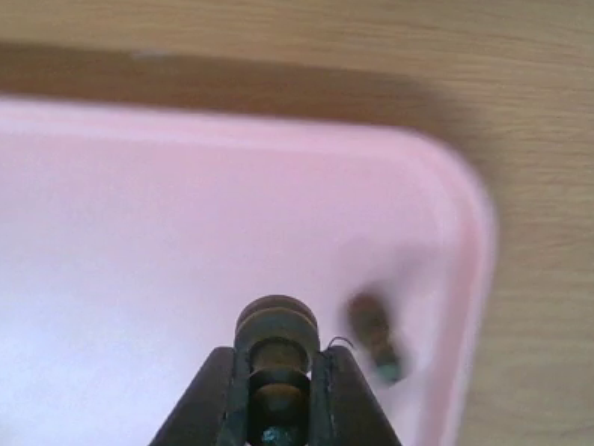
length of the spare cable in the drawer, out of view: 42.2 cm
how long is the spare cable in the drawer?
42.2 cm
Tell me the distance from the viewpoint to the tray @ (96, 219). Answer in inches. Digits only.
6.3
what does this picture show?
a dark gripper is holding a brownish, rounded metallic-looking piece over a pink tray, with another small brown piece lying nearby.
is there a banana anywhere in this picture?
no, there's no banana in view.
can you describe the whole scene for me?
a pink tray with rounded corners sits on a light wood-grain surface. at the bottom, a dark gripper holds a shiny brownish piece with a rounded end, and a blurry small brown and greenish piece lies on the tray to its right. the tray casts a shadow along its top edge.
depth of pixel (65, 252)
Answer in inches. Digits only.
6.4
Can you tell if pixel (572, 440) is more than 3.6 in away from the camera? Write 1 for yes and 0 for no.
1
